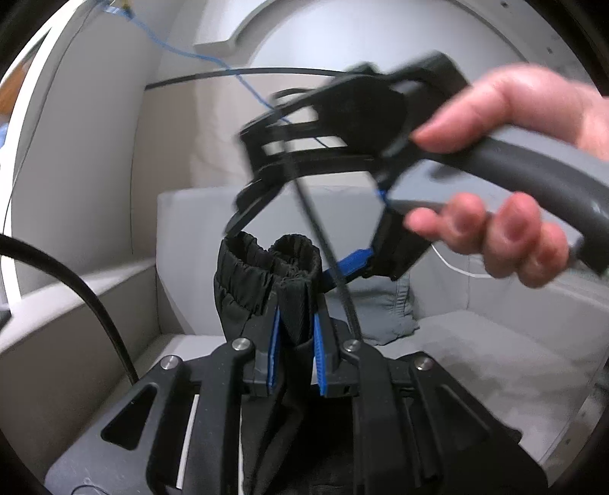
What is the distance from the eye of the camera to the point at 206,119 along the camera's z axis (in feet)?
2.62

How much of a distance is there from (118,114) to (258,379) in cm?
111.2

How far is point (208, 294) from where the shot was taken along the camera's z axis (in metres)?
0.66

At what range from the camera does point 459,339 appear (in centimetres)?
46.1

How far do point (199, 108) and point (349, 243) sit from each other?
0.82 meters

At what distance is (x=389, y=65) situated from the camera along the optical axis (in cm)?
75.7

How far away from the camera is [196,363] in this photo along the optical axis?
73mm

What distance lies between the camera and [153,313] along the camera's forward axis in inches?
24.56

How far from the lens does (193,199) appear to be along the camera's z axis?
2.226 feet

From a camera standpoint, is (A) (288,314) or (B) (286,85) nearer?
(A) (288,314)

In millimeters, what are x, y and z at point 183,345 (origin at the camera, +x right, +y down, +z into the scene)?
(-343, 292, 583)

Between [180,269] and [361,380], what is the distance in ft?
2.40

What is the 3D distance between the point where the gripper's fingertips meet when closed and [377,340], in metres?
0.46

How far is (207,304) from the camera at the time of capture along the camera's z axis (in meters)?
0.66

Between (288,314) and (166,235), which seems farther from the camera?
(166,235)

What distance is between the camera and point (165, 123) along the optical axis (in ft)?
2.63

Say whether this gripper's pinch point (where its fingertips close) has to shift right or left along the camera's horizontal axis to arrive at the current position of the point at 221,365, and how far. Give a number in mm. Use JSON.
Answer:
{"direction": "left", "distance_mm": 26}

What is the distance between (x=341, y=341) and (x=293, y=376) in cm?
4.2

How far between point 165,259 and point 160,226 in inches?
4.57

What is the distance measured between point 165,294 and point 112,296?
0.780 ft

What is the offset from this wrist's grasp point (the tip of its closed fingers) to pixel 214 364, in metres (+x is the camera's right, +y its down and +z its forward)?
(-0.029, 0.005, -0.062)

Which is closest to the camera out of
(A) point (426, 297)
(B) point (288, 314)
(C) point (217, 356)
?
(C) point (217, 356)

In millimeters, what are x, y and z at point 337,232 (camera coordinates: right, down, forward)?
(96, -34, 609)

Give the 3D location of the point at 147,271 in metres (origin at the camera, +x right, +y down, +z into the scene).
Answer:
(-0.482, 0.082, 0.621)

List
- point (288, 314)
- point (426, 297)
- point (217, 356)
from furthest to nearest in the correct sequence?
point (426, 297)
point (288, 314)
point (217, 356)

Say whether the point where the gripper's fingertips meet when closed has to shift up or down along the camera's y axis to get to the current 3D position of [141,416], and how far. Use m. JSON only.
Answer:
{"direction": "down", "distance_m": 0.020}
